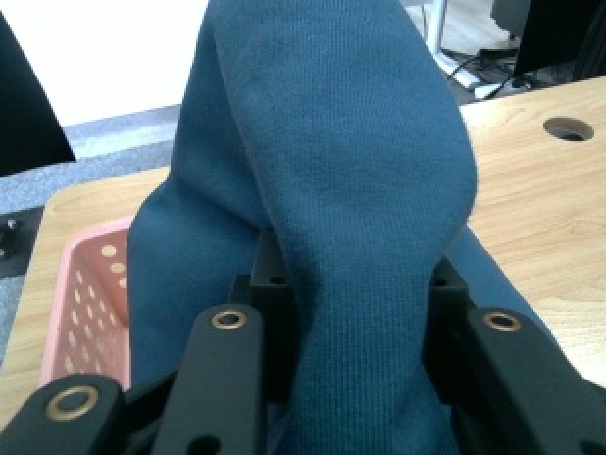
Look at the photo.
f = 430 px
Query: Depth to point <587, 344>, please.
Result: 278 mm
Query: Need depth of point <506, 71> from the camera.
Result: 1856 mm
Query: How far away does point <326, 232> sit from the point where this was shot?
Result: 75 mm
Query: Which object has the greater depth, point <65, 328> or point <255, 285>?
Result: point <65, 328>
Query: Is point <132, 142> farther from the camera than point <322, 361>? Yes or no?
Result: yes
